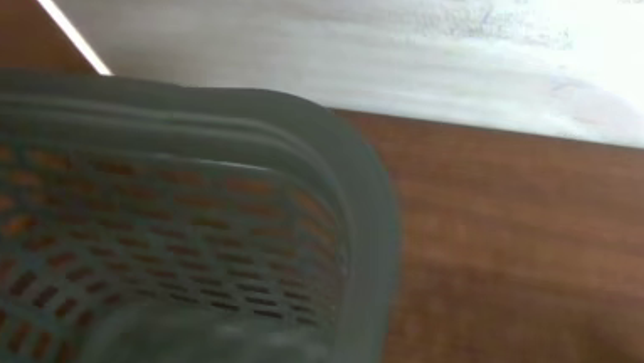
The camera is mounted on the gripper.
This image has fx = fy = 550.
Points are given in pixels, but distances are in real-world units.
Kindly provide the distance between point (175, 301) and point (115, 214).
13.7 cm
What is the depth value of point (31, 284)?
40.2 cm
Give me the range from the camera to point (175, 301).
44.6 cm
